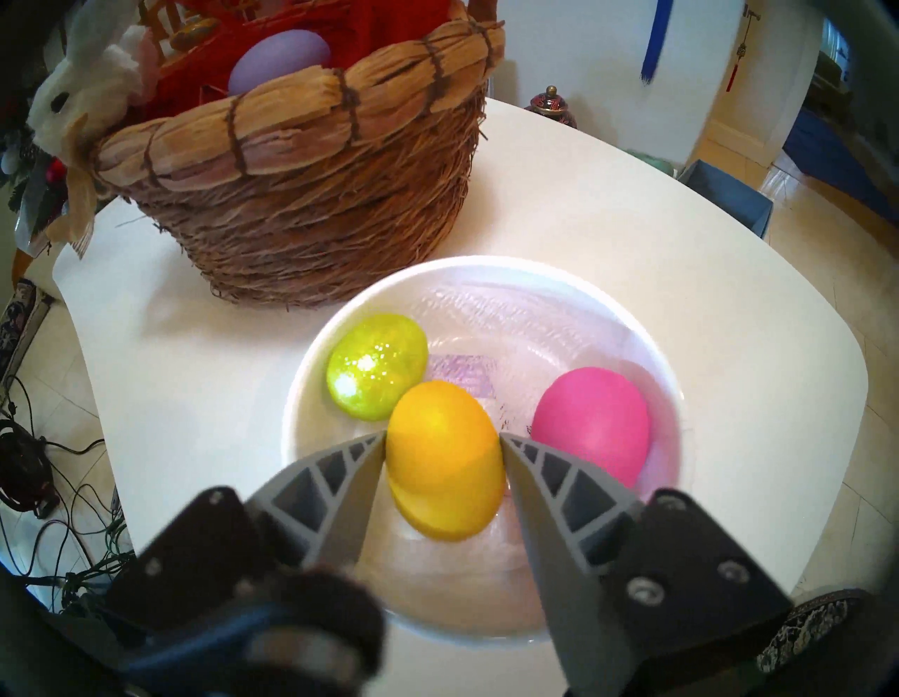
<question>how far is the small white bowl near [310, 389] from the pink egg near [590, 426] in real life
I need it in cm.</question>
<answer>approx. 10cm</answer>
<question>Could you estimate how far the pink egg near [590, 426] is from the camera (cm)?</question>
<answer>approx. 11cm</answer>
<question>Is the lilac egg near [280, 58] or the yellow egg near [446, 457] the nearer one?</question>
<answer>the yellow egg</answer>
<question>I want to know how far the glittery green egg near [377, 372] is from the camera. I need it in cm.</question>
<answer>approx. 12cm</answer>
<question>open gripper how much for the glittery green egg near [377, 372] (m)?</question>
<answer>approx. 0.04m</answer>
